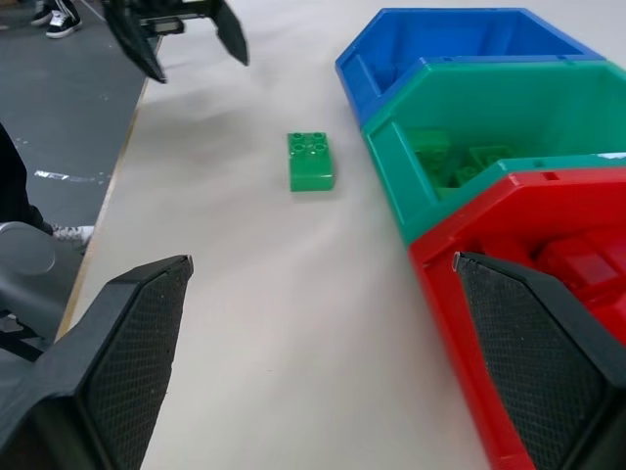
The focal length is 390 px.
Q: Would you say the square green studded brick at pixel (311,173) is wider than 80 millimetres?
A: no
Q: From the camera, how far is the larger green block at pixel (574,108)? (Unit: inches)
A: approx. 11.2 inches
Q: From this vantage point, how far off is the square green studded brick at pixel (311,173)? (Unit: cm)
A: approx. 28.2 centimetres
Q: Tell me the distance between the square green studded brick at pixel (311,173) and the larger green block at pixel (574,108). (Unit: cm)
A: approx. 20.1 centimetres
